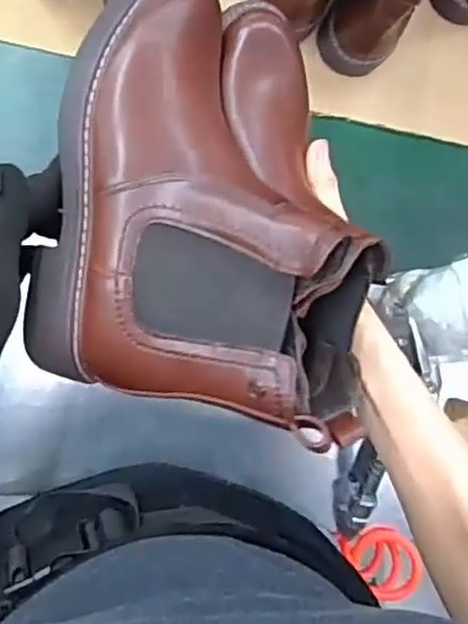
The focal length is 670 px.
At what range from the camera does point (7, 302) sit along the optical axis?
34.8 centimetres

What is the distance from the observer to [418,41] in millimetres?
664

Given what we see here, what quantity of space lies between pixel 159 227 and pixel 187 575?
0.575 feet

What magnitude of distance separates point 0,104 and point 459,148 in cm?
46.6

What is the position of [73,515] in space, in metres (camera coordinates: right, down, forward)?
(-0.102, 0.123, 0.443)

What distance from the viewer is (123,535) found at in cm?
42.5

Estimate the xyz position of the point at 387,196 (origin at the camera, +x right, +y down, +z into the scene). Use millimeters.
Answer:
(159, -124, 690)

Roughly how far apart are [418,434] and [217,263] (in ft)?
0.55

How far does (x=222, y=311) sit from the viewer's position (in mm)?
343

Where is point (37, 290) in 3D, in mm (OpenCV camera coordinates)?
(-105, -14, 354)

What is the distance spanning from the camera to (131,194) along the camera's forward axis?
1.117ft

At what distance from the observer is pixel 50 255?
351mm

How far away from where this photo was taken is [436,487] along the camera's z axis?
41.1 centimetres

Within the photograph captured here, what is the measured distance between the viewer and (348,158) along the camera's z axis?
2.215 ft

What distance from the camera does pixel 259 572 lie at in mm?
374
